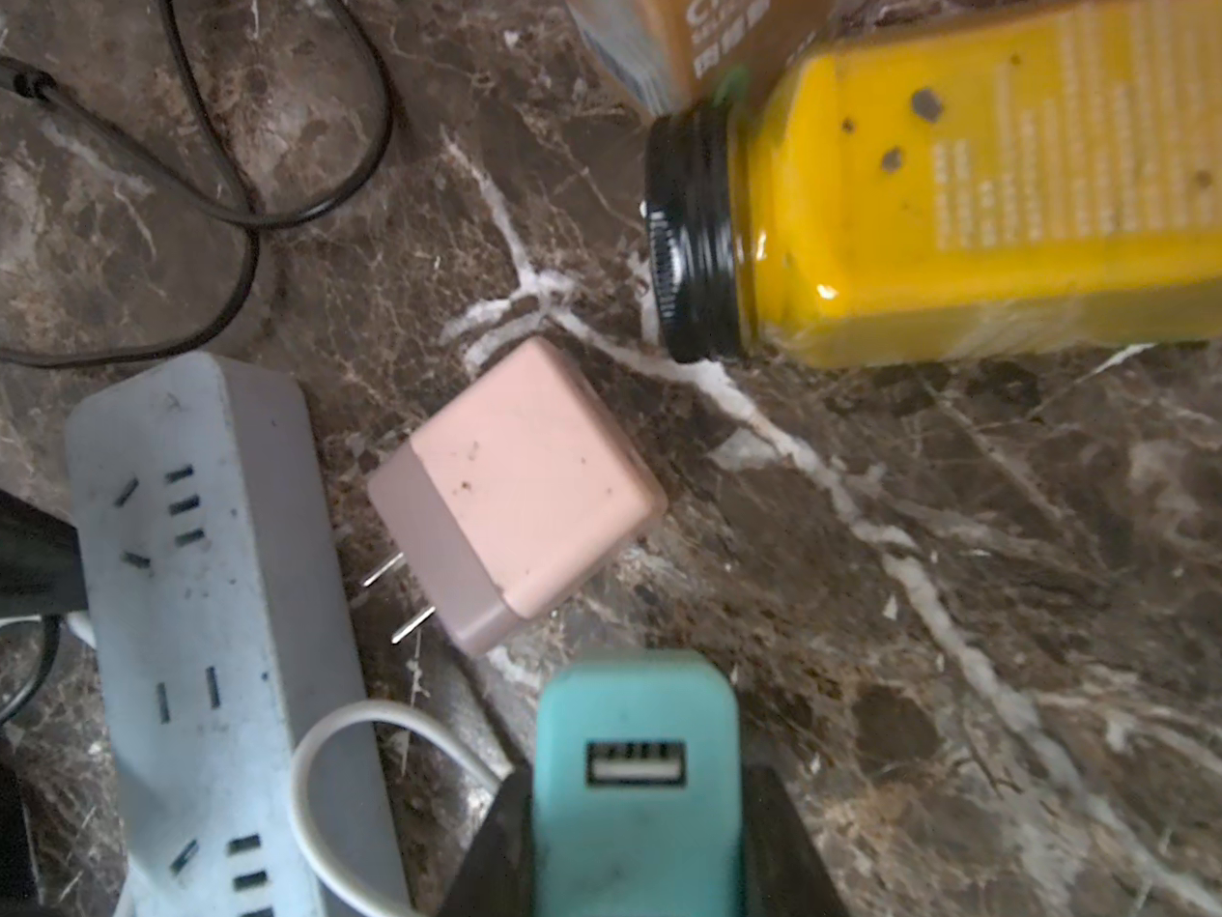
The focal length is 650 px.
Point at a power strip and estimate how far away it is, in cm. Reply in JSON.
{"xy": [229, 658], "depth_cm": 13.1}
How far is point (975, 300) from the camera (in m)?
0.094
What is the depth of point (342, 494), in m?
0.160
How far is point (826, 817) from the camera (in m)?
0.130
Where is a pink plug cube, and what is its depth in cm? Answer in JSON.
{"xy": [512, 497], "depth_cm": 12.2}
